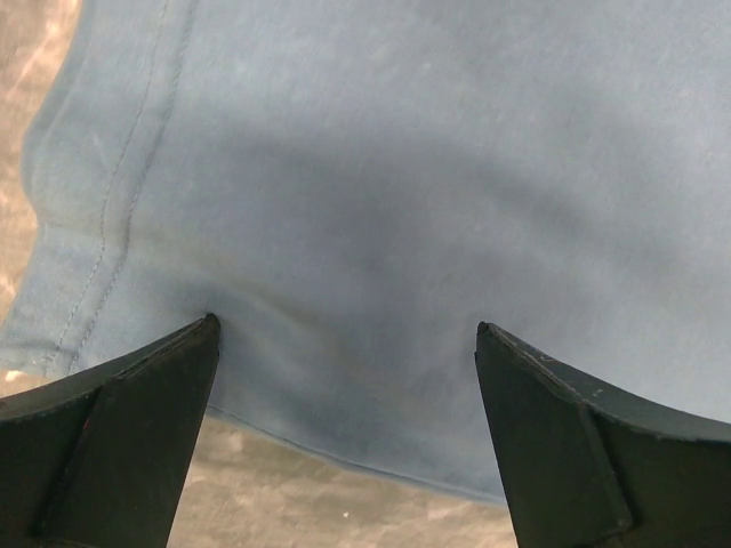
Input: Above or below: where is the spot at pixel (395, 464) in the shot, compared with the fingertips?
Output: below
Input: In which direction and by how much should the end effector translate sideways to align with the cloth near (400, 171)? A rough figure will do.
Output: 17 mm to the right
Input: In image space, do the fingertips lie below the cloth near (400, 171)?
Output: yes
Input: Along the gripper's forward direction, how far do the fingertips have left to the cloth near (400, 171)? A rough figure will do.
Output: approx. 36 mm
